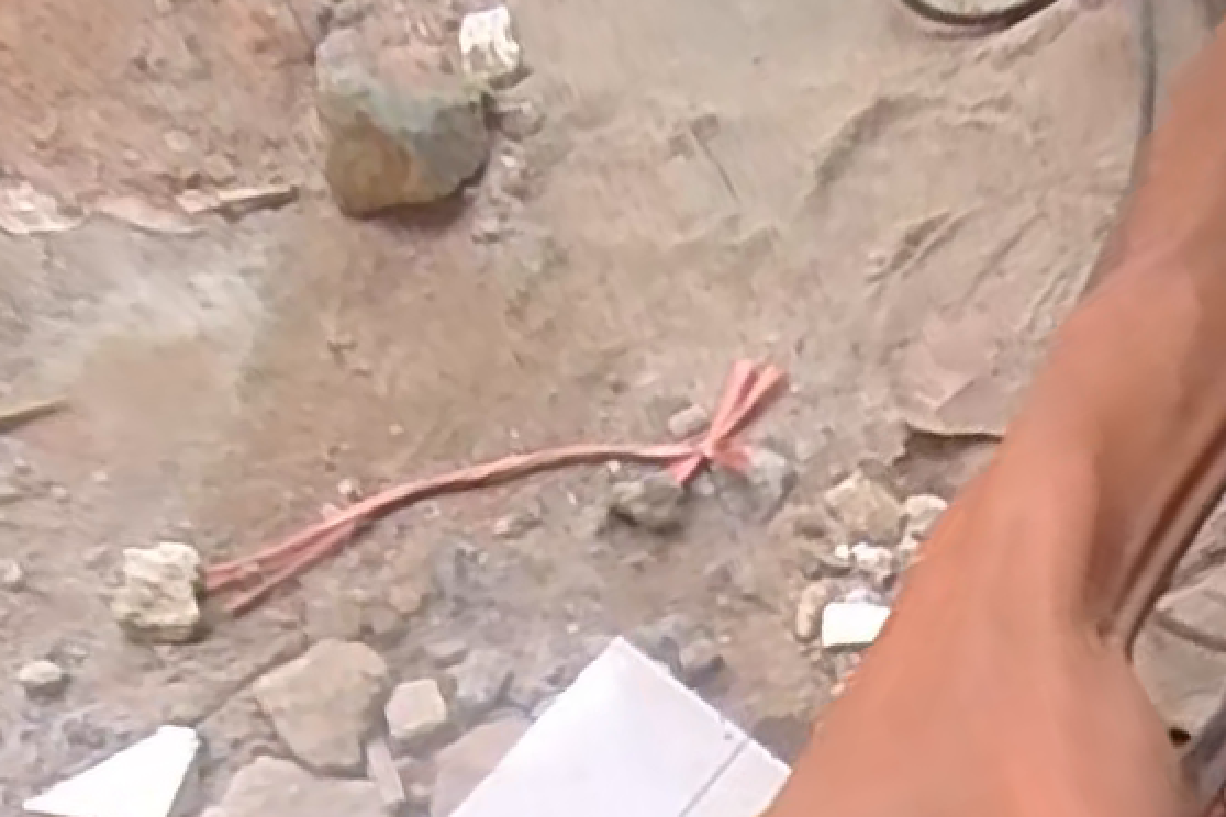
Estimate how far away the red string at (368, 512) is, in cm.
60.2
